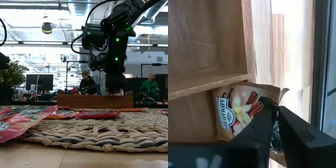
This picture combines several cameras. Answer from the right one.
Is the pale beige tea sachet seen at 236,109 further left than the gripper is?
yes
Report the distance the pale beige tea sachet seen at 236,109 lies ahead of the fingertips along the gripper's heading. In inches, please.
0.4 inches
